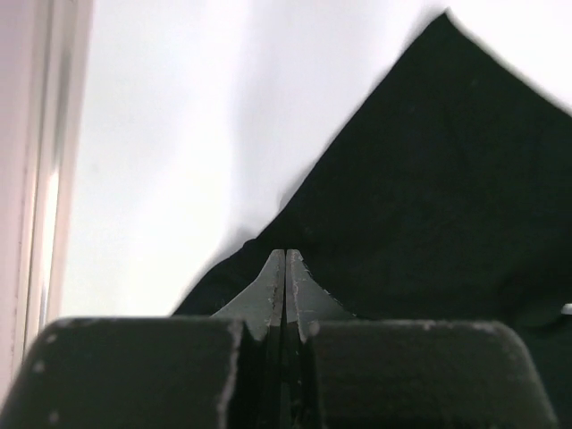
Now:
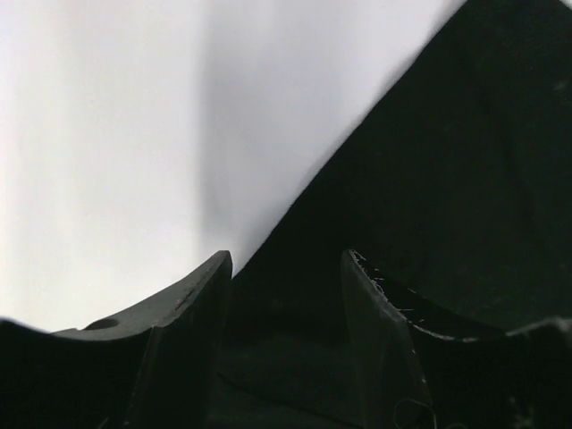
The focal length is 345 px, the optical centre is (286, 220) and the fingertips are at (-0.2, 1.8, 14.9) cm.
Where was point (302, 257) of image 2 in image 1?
[323, 196]
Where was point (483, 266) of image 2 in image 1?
[438, 196]
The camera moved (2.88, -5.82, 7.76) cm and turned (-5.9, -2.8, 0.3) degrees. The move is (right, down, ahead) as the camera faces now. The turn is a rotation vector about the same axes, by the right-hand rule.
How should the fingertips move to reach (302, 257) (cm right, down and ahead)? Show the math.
Match in image 1: (323, 196)
Lens distortion: small
Without the rotation = (323, 196) rotated by (5.9, 2.8, -0.3) degrees = (341, 159)
Parallax in y = 159 - 257 = -98 px
Pixels from centre = 159 - 220 = -61 px
Depth = (focal length × move down - pixels from centre × move ahead) / parallax = (345 × (-5.82) - (-61) × 7.76) / (-98) = (-2007.9 - (-473.36)) / (-98) = -1534.54 / (-98) = 15.7 cm
Right of the camera = (x - centre x) × depth / focal length = (302 - 286) × 15.7 / 345 = 0.7 cm
Down from the camera = (y - centre y) × depth / focal length = (257 - 220) × 15.7 / 345 = 1.7 cm
From the fingertips = (right, down, depth) - fingertips = (0.7, 1.7, 15.7) - (-0.2, 1.8, 14.9) = (0.9, -0.1, 0.8) cm
Is that point where the fingertips would close? maybe
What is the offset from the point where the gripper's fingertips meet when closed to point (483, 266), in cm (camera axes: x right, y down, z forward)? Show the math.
Match in image 1: (438, 196)
Lens distortion: small
Without the rotation = (438, 196) rotated by (5.9, 2.8, -0.3) degrees = (461, 158)
Parallax in y = 158 - 266 = -108 px
Pixels from centre = 158 - 220 = -62 px
Depth = (focal length × move down - pixels from centre × move ahead) / parallax = (345 × (-5.82) - (-62) × 7.76) / (-108) = (-2007.9 - (-481.12)) / (-108) = -1526.78 / (-108) = 14.1 cm
Right of the camera = (x - centre x) × depth / focal length = (483 - 286) × 14.1 / 345 = 8.1 cm
Down from the camera = (y - centre y) × depth / focal length = (266 - 220) × 14.1 / 345 = 1.9 cm
From the fingertips = (right, down, depth) - fingertips = (8.1, 1.9, 14.1) - (-0.2, 1.8, 14.9) = (8.3, 0.1, -0.8) cm
Is that point where the fingertips would close? no
